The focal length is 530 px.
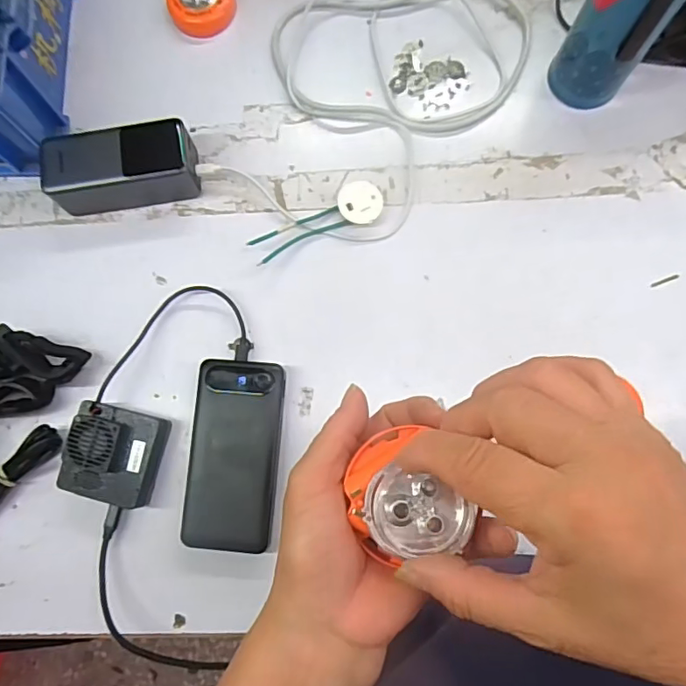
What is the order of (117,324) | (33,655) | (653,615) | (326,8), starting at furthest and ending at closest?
1. (33,655)
2. (326,8)
3. (117,324)
4. (653,615)

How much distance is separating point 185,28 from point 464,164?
12.21 inches

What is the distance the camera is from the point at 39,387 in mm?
453

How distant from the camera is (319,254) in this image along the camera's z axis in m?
0.494

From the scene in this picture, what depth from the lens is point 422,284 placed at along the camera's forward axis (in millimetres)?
484

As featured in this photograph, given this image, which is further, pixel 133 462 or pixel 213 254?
pixel 213 254

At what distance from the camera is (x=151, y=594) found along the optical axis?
17.23 inches

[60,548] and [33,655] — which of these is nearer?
[60,548]

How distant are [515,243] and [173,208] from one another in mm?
320

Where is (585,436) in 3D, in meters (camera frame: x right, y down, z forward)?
(0.082, 0.032, 0.185)

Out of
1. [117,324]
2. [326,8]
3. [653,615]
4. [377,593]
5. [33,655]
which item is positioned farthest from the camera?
[33,655]

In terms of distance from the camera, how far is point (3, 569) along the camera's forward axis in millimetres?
446

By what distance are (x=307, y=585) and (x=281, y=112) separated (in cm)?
44.4

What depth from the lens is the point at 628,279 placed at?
49.0 cm

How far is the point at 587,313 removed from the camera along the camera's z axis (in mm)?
485

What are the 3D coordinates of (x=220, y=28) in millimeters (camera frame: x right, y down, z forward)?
(-123, -313, 541)

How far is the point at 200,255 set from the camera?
500mm

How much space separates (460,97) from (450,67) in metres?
0.032

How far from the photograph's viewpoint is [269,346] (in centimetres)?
48.0

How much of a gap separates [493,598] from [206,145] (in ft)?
1.547

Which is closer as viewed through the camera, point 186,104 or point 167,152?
point 167,152

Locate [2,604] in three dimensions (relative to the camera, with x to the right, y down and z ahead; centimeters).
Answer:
(-29.6, 22.7, 44.0)

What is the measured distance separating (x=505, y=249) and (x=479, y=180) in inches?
2.80
